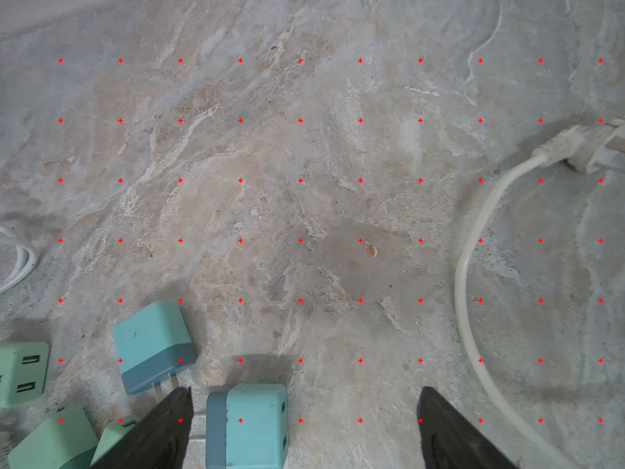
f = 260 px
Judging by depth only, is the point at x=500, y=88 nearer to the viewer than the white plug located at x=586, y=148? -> No.
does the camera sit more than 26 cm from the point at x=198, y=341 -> No.
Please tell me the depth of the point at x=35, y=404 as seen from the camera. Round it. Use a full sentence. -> The distance between the lens and the point at x=35, y=404 is 18 cm.
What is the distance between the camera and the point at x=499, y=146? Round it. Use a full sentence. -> The distance from the camera to the point at x=499, y=146 is 20 cm.
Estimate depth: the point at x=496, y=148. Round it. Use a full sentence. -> The z-distance from the camera to the point at x=496, y=148 is 20 cm.
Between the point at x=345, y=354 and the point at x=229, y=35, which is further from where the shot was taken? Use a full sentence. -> Of the point at x=229, y=35 and the point at x=345, y=354, the more remote from the camera is the point at x=229, y=35.
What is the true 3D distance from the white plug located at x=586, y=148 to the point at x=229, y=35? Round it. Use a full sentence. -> As the crow flies, the white plug located at x=586, y=148 to the point at x=229, y=35 is 29 cm.
